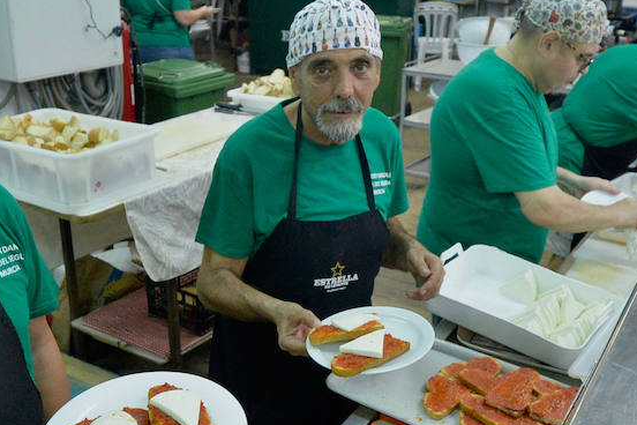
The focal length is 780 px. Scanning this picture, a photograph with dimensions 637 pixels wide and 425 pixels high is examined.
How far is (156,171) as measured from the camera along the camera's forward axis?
437 centimetres

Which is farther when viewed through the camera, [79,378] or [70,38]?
[70,38]

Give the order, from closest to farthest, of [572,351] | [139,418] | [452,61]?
[139,418] < [572,351] < [452,61]

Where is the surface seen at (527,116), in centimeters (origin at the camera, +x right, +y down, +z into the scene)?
(73, -33, 263)

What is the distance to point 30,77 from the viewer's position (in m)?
5.02

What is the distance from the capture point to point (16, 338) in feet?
5.59

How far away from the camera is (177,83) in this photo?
221 inches

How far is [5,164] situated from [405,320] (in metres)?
2.84

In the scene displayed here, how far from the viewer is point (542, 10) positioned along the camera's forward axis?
262 cm

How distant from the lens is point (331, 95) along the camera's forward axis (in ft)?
7.08

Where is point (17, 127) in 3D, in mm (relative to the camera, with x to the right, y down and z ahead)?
(-1511, -434, 4155)

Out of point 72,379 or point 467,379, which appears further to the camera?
point 72,379

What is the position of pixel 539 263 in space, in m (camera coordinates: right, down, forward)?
(0.82, 0.19, 2.78)

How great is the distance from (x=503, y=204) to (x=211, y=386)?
1448mm

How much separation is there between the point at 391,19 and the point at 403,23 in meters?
0.13

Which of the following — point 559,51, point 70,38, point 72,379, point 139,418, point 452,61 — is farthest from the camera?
point 452,61

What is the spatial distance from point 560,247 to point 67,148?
7.78 ft

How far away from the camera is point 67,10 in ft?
16.7

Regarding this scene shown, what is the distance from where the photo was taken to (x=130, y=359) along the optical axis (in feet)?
15.1

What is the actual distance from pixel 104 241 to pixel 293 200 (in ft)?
8.29

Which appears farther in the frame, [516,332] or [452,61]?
[452,61]

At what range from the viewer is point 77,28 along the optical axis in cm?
519

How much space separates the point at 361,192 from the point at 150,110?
3881mm
